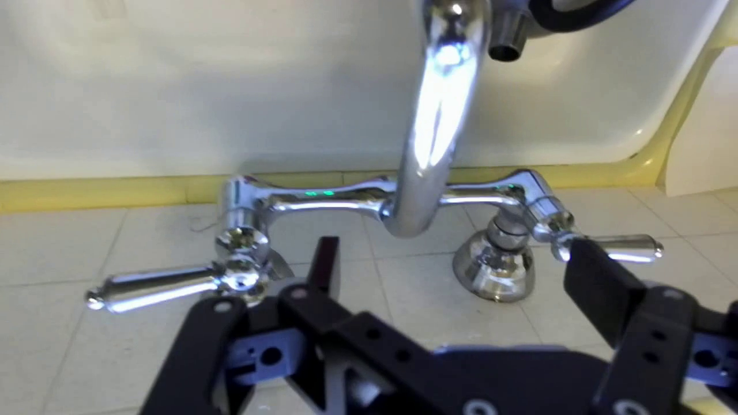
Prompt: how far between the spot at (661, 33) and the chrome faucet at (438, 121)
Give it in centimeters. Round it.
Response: 44 centimeters

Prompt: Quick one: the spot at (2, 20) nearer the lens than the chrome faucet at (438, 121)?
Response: no

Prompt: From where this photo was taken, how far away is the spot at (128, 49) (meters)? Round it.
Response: 0.47 meters

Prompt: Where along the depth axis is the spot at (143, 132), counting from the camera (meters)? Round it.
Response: 0.42 meters

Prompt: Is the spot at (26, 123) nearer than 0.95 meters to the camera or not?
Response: yes

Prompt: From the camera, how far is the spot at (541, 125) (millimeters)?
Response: 542 millimeters

